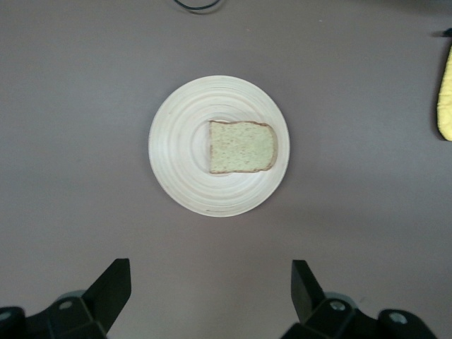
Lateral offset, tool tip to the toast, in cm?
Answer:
right 3.9 centimetres
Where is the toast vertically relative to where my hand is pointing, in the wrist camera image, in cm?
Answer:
up 7.7 centimetres
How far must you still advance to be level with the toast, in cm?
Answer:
approximately 42.7 centimetres
